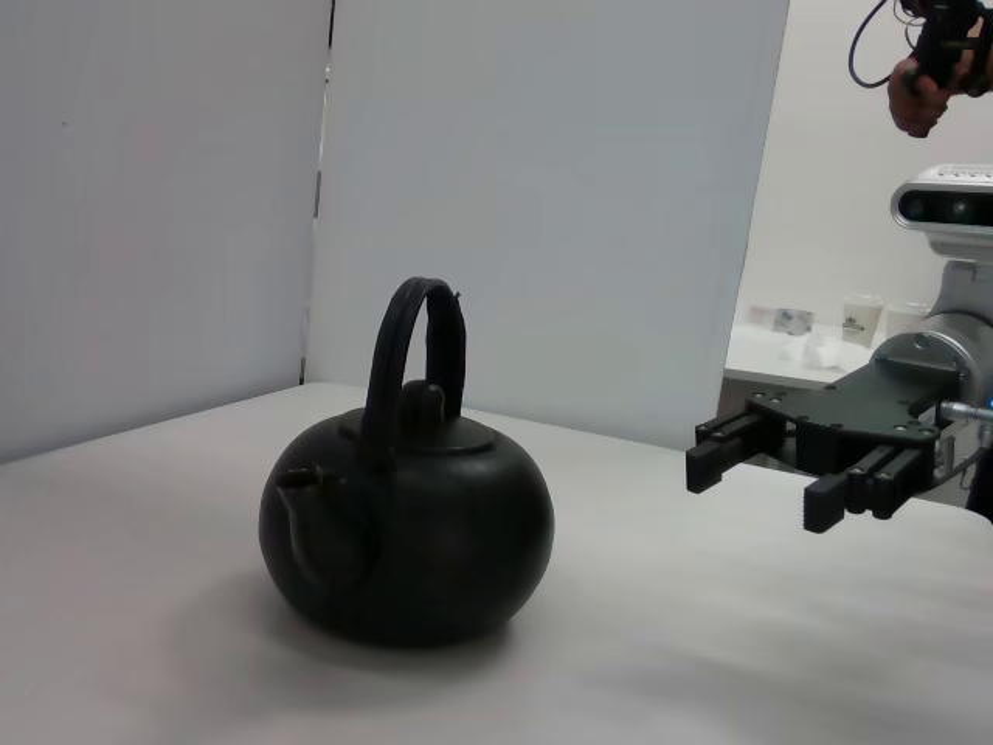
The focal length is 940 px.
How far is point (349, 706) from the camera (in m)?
0.356
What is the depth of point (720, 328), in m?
0.810
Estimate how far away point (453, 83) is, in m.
0.845
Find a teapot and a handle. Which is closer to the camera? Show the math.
Teapot: at (408, 519), depth ≈ 37.5 cm
Handle: at (446, 325), depth ≈ 44.3 cm
Comparison: 37.5 < 44.3
Answer: teapot
